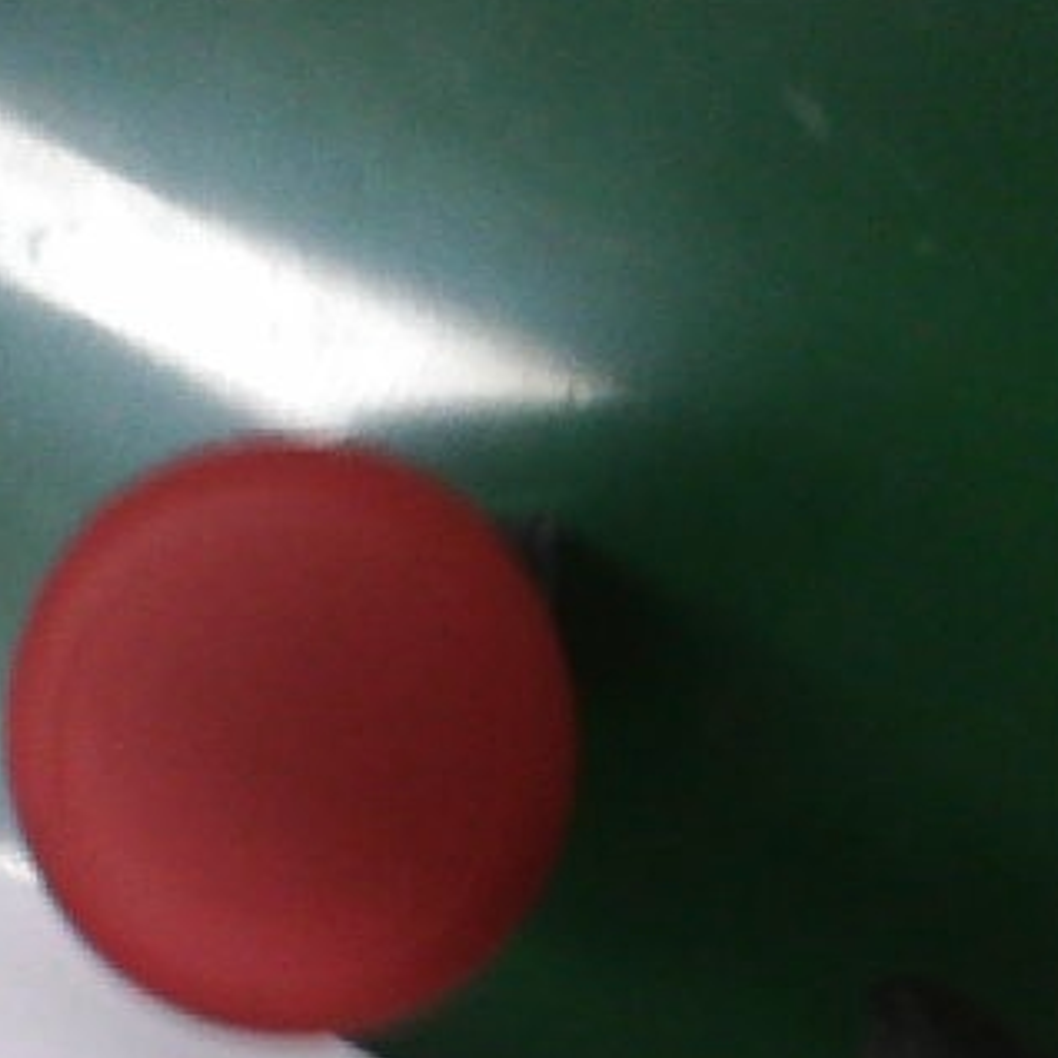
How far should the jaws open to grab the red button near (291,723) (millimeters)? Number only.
34

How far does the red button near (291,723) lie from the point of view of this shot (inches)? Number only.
3.7

